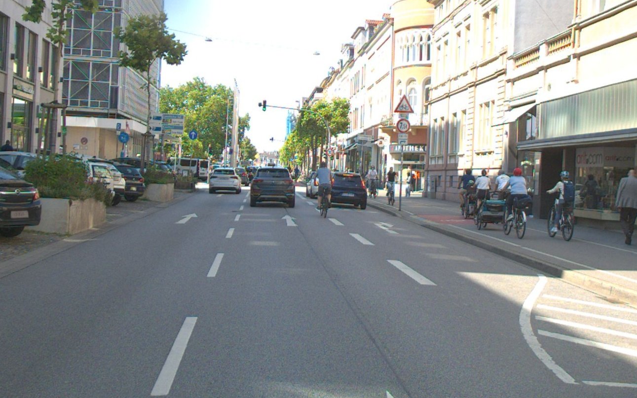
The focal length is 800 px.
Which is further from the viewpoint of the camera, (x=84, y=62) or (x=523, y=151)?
(x=84, y=62)

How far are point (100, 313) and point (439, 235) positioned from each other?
14520 mm

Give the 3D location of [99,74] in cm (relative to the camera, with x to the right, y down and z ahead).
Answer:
(-1876, -1020, 6790)

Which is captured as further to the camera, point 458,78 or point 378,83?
point 378,83

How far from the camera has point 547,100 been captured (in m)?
29.2

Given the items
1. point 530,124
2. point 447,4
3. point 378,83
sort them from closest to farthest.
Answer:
point 530,124, point 447,4, point 378,83

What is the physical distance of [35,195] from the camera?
14760 mm

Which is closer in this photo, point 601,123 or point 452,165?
point 601,123

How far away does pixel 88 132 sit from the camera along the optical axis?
213 ft

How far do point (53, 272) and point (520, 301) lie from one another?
6.48m

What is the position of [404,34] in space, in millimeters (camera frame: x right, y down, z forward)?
(7004, -12788, 64384)

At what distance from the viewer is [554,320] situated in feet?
29.9

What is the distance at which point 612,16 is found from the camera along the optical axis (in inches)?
970

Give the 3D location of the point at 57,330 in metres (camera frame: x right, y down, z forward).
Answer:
(-2.44, 1.18, 7.52)

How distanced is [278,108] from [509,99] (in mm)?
33866

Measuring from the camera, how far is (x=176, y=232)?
18.6 meters

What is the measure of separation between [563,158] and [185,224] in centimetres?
1391

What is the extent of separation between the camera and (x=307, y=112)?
231ft

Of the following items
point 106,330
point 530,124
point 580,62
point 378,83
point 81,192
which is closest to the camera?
point 106,330

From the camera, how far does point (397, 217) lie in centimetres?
2974

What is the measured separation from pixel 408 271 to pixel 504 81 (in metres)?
24.1

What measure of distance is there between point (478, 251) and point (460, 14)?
2873 centimetres

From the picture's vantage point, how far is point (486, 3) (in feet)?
127
